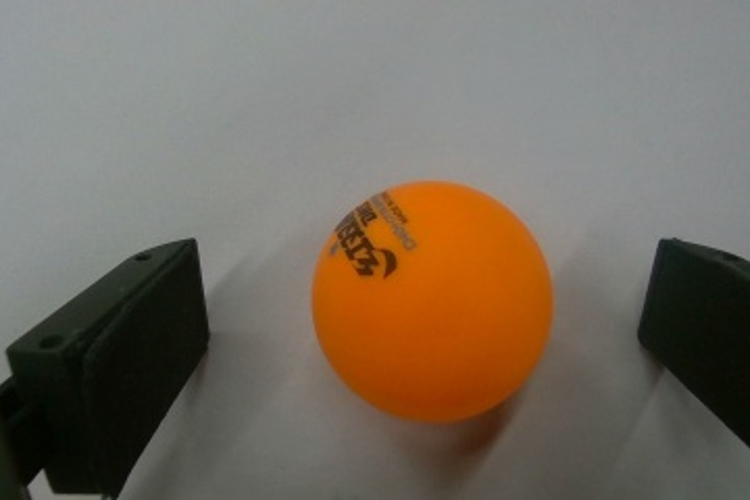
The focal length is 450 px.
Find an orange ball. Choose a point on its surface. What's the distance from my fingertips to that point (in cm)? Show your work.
Where the fingertips would meet: pixel (415, 258), depth ~ 11.2 cm
Orange ball: pixel (434, 296), depth ~ 6.2 cm
Forward = object depth - fingertip depth = 6.2 - 11.2 = -5.0 cm
Right of the fingertips ~ -0.2 cm
Down from the fingertips ~ 0.4 cm
Total distance = sqrt(forward**2 + right**2 + down**2) = sqrt((-5.0)**2 + (-0.2)**2 + 0.4**2) = 5.0 cm
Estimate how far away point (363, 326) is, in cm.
6.5
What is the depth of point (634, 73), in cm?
12.8
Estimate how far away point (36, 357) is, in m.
0.054
